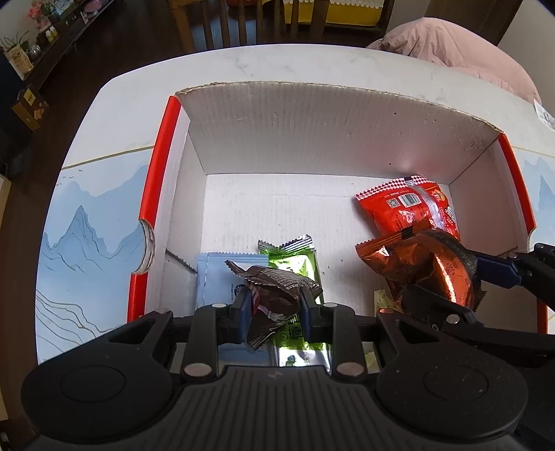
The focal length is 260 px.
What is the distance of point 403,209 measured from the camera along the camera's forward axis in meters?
0.211

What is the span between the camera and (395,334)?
0.244 feet

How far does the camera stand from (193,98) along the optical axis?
0.158 m

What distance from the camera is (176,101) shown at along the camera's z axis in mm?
152

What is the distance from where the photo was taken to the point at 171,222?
159 millimetres

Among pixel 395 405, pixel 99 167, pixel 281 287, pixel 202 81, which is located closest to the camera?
pixel 395 405

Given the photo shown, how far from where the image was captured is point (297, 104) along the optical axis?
0.168 meters

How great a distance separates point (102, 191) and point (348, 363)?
0.296 meters

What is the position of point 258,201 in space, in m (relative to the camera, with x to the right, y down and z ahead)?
(-0.015, -0.028, 0.243)

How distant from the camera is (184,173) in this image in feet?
0.597

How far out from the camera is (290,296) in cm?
14.3

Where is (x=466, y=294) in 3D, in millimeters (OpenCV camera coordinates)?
(117, 38, 122)

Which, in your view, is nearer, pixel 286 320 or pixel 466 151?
pixel 286 320

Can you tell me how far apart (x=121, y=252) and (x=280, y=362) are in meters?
0.181

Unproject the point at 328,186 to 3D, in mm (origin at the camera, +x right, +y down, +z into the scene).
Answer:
(53, -44, 248)

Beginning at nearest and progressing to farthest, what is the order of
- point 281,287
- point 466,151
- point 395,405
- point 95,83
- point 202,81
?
point 395,405 < point 281,287 < point 466,151 < point 202,81 < point 95,83

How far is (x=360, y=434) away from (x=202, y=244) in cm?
21.0

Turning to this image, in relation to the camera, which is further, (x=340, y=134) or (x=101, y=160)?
(x=101, y=160)

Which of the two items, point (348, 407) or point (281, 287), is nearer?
point (348, 407)

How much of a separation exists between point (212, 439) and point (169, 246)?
13.2cm

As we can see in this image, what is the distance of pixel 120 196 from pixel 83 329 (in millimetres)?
150

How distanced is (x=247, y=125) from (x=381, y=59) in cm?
31.4

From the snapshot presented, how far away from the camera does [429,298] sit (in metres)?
0.127
